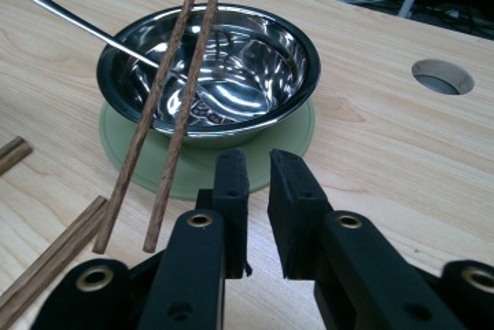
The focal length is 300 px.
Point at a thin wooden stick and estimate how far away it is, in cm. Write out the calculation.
Pixel: (15, 299)
Endpoints: (36, 261), (53, 279)
Apparent size = sqrt((53 - 36)^2 + (279 - 261)^2) = 25 px
Actual size: about 1.3 cm
Depth = focal length * actual size / apparent size = 300 * 1.3 / 25 = 15.6 cm
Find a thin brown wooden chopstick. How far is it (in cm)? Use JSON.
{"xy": [190, 90], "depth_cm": 17.2}
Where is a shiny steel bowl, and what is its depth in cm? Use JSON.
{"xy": [260, 70], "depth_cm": 22.4}
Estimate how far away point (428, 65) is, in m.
0.277
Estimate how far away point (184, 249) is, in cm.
6.0
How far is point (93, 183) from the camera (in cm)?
19.2
